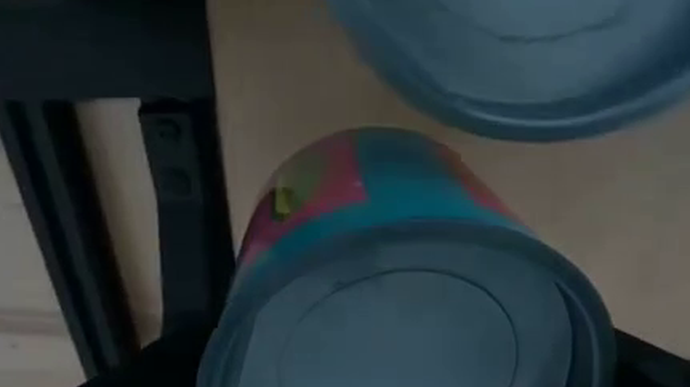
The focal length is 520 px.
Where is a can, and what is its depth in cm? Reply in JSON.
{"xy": [404, 383], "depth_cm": 8.3}
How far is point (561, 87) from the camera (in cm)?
11.5
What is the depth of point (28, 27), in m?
0.167
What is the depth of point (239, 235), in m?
0.185
